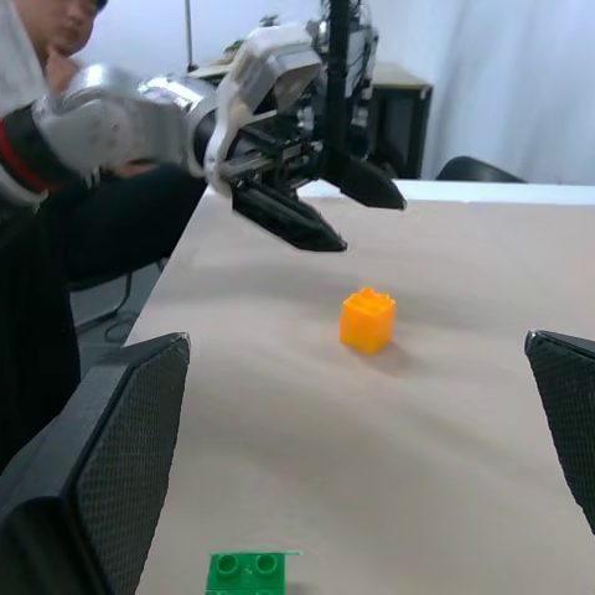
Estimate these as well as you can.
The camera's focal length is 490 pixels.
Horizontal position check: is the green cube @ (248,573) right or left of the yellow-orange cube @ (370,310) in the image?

left

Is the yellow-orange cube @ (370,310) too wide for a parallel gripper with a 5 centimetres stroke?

No.

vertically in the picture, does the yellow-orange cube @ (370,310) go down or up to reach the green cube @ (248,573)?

down

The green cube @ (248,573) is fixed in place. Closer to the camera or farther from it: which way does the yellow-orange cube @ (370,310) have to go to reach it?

closer

